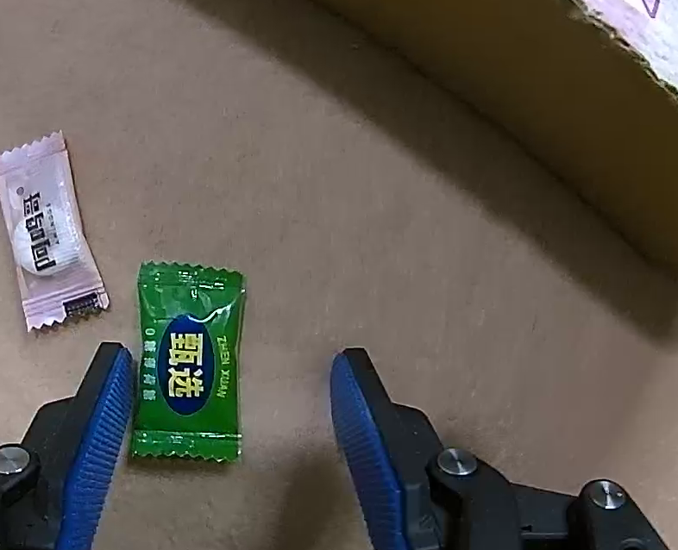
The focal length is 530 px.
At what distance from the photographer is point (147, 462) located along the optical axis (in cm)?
11.6

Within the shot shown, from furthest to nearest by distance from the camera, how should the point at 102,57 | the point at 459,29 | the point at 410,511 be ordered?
the point at 102,57, the point at 459,29, the point at 410,511

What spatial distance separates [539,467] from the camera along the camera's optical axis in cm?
13.2

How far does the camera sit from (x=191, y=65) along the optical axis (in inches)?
5.14

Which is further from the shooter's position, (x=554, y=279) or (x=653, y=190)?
(x=554, y=279)

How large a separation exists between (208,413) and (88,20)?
114mm

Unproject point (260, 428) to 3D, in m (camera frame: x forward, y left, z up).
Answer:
(0.122, 0.017, -0.036)

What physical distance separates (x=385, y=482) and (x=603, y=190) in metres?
0.095

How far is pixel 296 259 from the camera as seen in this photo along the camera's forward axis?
0.128 m

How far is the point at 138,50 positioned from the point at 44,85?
2.9cm

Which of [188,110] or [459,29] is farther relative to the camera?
[188,110]

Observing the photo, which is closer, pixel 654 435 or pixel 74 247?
pixel 74 247

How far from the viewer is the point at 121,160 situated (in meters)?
0.124

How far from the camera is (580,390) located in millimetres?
136

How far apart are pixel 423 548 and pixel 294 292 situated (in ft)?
0.234

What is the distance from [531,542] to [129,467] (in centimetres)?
9.1

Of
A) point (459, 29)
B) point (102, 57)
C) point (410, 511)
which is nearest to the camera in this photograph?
point (410, 511)

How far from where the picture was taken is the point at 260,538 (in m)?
0.118

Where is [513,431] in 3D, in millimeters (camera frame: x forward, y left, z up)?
(132, -47, -41)

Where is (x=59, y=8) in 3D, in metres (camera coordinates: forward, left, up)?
(0.127, 0.080, 0.079)

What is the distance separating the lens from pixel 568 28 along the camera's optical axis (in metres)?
0.083

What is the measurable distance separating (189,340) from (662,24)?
0.142 metres

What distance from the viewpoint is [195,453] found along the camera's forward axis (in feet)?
0.379
